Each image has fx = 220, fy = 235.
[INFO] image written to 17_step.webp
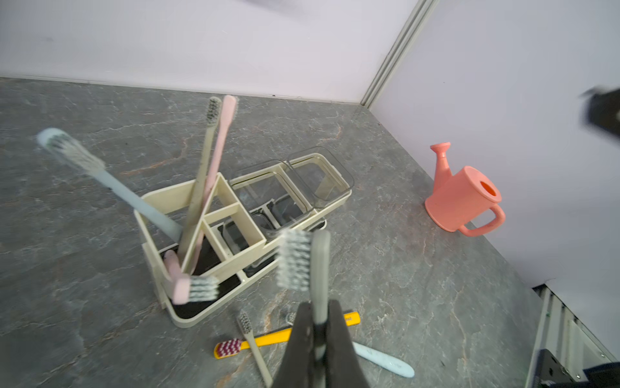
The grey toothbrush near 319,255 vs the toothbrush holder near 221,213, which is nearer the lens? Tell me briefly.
The grey toothbrush is nearer the lens.
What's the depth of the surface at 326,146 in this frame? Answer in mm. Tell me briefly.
523 mm or so.
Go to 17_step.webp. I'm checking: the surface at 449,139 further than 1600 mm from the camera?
no
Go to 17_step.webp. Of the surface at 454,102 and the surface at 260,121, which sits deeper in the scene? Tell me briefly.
The surface at 454,102 is farther.
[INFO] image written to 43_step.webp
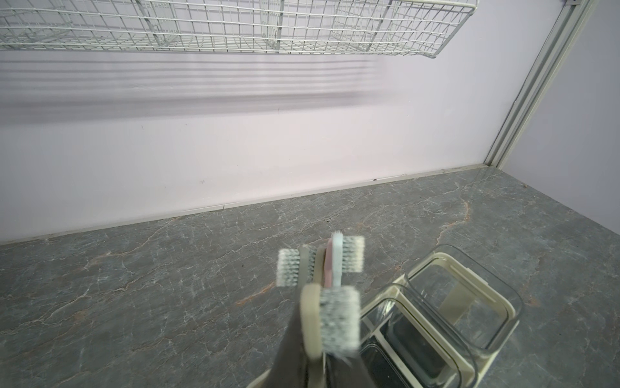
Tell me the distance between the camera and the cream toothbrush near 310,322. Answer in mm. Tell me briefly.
Close to 68 mm.
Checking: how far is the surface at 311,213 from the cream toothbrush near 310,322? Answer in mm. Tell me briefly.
They're about 356 mm apart.
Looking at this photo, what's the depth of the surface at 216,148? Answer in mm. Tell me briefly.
Roughly 400 mm.
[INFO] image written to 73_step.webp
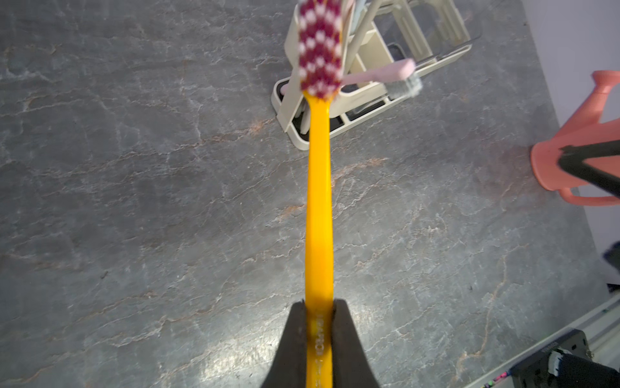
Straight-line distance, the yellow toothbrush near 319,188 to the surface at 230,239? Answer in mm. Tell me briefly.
I get 166 mm.
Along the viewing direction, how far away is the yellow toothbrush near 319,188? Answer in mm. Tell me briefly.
93 mm.
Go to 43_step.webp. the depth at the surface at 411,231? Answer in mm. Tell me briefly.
Roughly 400 mm from the viewpoint.
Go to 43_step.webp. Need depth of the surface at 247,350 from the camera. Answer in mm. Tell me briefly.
Depth: 242 mm.
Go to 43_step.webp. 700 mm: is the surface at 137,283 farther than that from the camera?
no
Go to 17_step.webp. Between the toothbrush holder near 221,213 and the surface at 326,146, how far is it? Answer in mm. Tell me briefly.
That's roughly 372 mm.
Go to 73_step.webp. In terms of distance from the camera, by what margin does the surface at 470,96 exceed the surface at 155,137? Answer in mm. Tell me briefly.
That's about 186 mm.
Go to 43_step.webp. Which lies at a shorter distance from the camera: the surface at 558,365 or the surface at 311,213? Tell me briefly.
Should be the surface at 558,365.
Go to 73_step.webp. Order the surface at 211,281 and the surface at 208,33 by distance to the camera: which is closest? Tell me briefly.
It looks like the surface at 211,281 is nearer.
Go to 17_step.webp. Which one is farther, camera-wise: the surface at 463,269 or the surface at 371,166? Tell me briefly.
The surface at 371,166 lies farther out.
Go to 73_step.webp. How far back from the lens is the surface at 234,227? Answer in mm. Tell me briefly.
It's 229 mm away.
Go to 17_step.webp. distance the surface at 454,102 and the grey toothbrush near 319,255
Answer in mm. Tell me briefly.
Around 736 mm.
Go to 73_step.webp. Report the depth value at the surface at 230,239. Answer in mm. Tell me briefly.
Roughly 225 mm.
